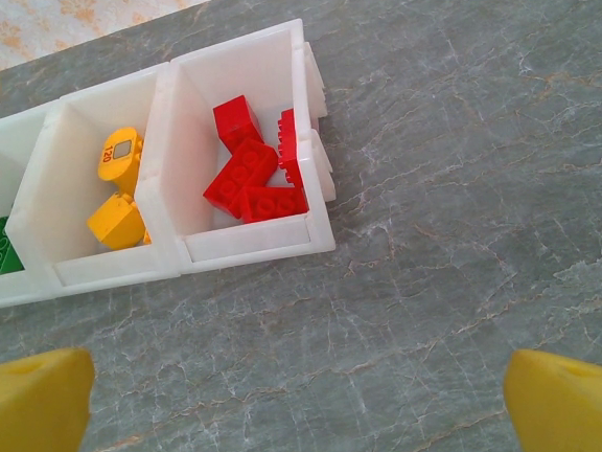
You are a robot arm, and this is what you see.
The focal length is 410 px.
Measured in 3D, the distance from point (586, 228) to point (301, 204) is 19.2 centimeters.
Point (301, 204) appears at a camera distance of 32.1 centimeters.
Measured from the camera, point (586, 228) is 25.8 centimeters away.
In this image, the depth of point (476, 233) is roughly 27.9 centimeters.
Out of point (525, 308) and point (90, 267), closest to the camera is point (525, 308).
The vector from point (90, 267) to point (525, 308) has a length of 31.1 centimeters.
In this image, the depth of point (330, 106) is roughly 37.5 centimeters.
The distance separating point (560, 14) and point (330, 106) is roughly 20.8 centimeters.
